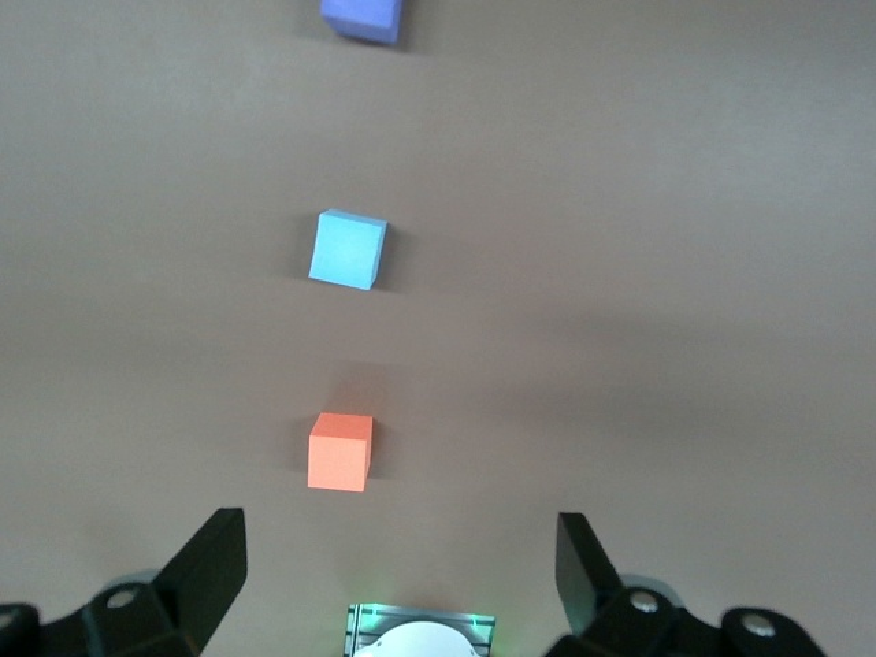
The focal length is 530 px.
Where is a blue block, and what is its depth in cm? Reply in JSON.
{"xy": [348, 247], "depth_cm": 49.8}
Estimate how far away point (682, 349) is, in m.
0.595
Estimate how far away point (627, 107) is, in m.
0.520
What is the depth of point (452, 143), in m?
0.528
